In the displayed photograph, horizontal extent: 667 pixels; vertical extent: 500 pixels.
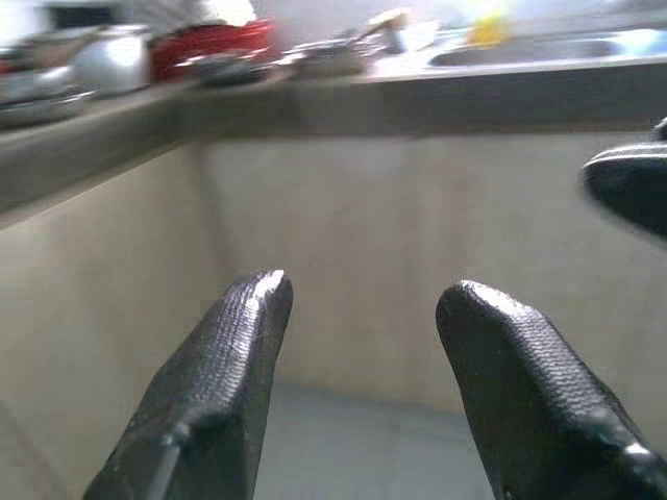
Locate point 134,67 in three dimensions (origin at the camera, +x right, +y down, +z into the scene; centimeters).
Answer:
(-42.8, -38.5, 89.2)

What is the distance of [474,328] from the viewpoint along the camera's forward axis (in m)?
0.086

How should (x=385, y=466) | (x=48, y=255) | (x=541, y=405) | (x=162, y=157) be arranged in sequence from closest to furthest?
1. (x=541, y=405)
2. (x=48, y=255)
3. (x=162, y=157)
4. (x=385, y=466)

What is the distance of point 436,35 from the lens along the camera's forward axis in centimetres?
101.0

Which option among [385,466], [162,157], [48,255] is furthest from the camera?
[385,466]

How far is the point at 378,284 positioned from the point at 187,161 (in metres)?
0.448

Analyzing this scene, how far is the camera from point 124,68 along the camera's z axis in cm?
87.4

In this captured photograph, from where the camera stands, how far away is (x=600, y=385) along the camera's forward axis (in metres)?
0.063

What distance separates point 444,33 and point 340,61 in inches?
15.97

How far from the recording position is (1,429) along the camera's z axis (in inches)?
21.32

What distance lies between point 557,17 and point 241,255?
2.988 feet

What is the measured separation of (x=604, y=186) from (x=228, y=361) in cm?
17.4

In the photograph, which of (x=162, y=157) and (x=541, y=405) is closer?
(x=541, y=405)

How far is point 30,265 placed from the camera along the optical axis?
552 mm

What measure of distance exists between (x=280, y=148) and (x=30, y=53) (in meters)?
0.590

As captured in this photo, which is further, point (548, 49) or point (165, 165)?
point (548, 49)

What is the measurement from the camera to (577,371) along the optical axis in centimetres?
6.4

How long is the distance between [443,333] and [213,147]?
81.5 centimetres

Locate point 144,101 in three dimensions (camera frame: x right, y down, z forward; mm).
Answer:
(-343, -262, 750)

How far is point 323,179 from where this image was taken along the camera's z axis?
79.7 cm

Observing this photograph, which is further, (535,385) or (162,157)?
(162,157)

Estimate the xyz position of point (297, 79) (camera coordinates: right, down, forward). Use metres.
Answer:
(-0.071, -0.302, 0.754)

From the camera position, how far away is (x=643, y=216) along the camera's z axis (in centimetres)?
17.0
